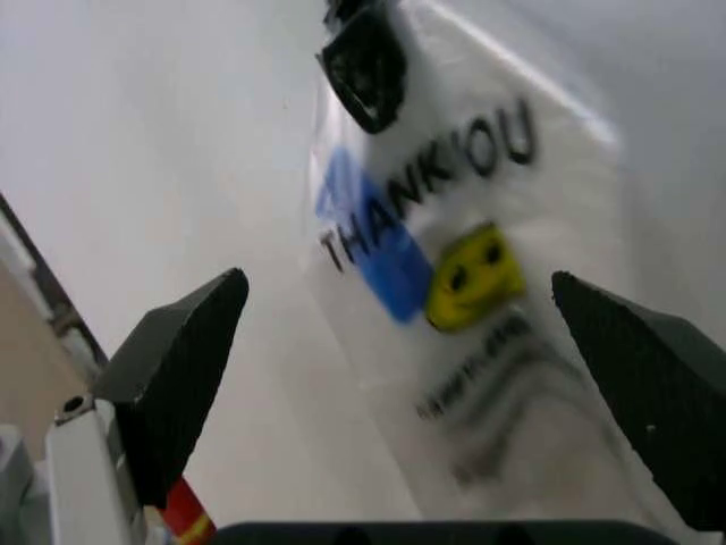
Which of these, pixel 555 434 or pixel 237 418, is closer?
pixel 555 434

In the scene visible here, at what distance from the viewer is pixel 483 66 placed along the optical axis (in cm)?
22.1

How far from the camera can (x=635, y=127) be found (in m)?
0.260

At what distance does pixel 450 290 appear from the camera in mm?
327

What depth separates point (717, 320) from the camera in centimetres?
28.1

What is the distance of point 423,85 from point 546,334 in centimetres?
18.0

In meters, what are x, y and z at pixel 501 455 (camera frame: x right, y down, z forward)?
(0.139, 0.131, 0.353)

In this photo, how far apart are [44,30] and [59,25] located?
3.6 centimetres

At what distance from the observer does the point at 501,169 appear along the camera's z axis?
238mm

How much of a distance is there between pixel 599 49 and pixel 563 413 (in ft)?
0.765

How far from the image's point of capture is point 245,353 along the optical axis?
0.556 m

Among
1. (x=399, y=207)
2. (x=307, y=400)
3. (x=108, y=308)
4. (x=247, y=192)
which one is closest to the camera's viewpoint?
(x=399, y=207)

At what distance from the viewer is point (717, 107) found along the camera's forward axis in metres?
0.239

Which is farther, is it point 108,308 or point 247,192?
point 108,308

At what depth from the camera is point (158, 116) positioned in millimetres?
453

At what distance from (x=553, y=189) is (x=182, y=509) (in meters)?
0.963

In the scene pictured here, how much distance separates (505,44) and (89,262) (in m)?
0.722

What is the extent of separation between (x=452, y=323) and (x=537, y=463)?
14.2cm

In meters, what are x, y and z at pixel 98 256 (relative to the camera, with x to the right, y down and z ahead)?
(-0.451, -0.026, 0.629)

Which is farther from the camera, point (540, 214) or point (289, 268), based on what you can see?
point (289, 268)

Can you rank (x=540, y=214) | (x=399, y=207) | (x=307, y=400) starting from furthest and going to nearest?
(x=307, y=400), (x=399, y=207), (x=540, y=214)

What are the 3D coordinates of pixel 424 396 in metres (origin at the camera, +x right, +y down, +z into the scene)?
(0.064, 0.087, 0.353)

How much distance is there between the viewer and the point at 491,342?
33.4cm
